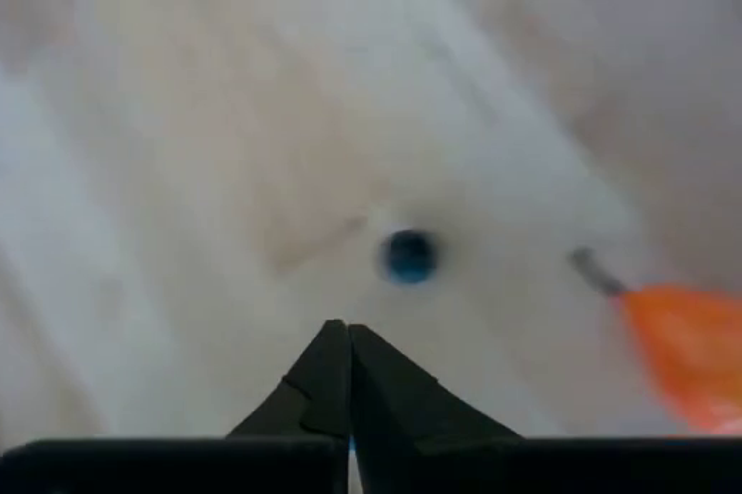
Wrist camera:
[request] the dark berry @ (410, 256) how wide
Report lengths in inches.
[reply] 0.6 in
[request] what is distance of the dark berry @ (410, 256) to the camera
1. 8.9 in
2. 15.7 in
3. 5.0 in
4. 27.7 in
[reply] 3.
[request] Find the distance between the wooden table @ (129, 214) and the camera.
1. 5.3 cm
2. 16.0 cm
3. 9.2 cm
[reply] 2.
